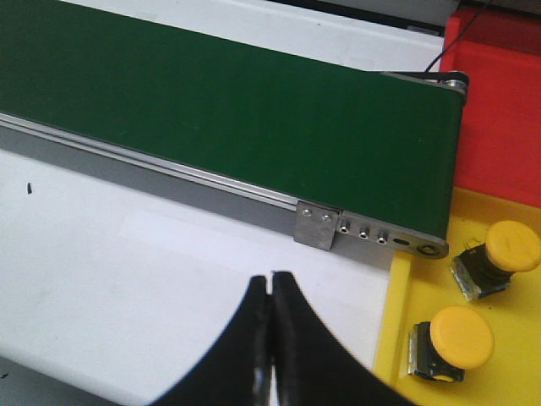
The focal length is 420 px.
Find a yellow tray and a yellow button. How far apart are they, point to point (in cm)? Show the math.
Yellow tray: pixel (423, 287), depth ~ 35.2 cm
Yellow button: pixel (461, 334), depth ~ 25.7 cm
Difference in the image plane ~ 1.5 cm
Depth difference = 35.2 - 25.7 = 9.5 cm
Total distance = sqrt(difference in the image plane**2 + depth difference**2) = sqrt(1.5**2 + 9.5**2) = 9.6 cm
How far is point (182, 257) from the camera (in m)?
0.367
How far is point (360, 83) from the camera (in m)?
0.376
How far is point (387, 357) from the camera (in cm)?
29.7
